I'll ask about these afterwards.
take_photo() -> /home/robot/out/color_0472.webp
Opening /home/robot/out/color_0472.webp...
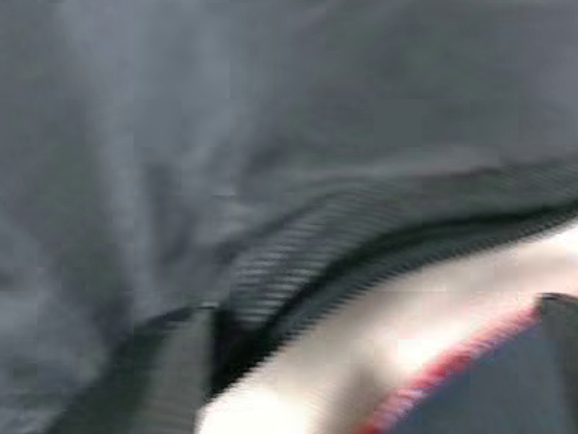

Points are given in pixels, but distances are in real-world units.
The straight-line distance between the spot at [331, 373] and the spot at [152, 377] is 0.084m.
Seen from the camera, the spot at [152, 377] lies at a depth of 0.074m.
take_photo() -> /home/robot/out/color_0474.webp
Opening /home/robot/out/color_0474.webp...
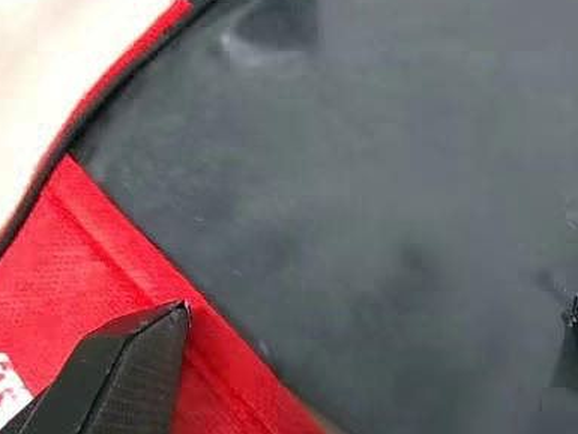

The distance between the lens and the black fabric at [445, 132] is 0.119m.
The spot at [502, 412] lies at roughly 0.094m from the camera.
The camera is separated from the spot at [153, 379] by 0.082m.
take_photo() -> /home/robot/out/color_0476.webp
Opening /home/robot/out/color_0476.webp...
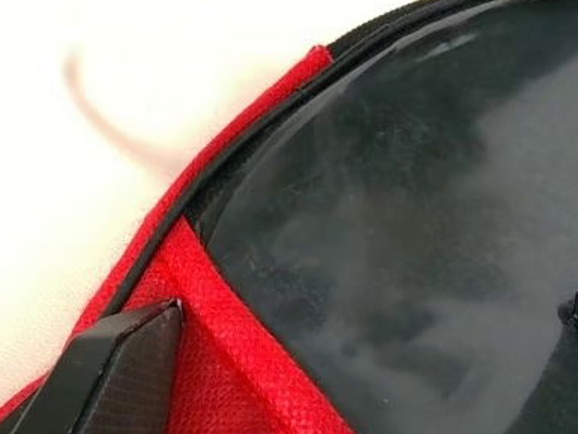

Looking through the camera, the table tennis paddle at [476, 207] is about 0.114m away.
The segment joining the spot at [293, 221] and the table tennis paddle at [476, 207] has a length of 0.036m.
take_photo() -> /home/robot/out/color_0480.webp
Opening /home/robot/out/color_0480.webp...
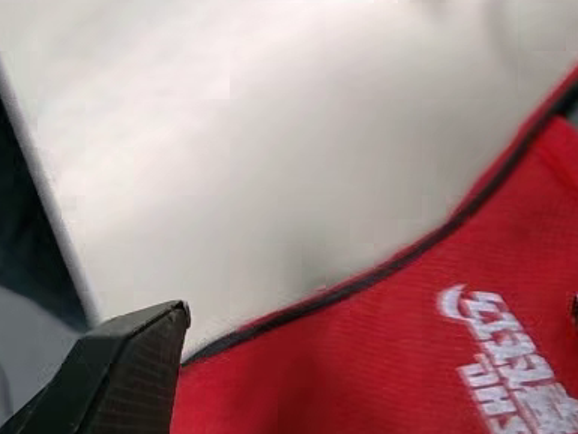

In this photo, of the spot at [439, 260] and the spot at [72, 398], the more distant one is the spot at [439, 260].
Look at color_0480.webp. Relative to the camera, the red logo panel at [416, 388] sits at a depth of 0.111m.
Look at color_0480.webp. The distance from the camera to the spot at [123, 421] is 0.071m.
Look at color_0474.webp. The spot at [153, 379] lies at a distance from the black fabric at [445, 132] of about 0.074m.
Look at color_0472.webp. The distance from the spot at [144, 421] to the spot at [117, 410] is 0.003m.
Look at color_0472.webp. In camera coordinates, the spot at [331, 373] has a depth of 0.150m.
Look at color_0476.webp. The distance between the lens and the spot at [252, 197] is 0.114m.
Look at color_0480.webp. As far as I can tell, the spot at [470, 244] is 0.124m from the camera.
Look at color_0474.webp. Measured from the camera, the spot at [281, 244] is 0.110m away.
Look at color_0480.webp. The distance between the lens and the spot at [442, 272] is 0.123m.
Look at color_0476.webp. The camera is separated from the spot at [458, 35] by 0.130m.
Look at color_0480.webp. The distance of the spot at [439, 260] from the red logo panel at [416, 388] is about 0.029m.
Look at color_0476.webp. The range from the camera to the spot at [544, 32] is 0.129m.
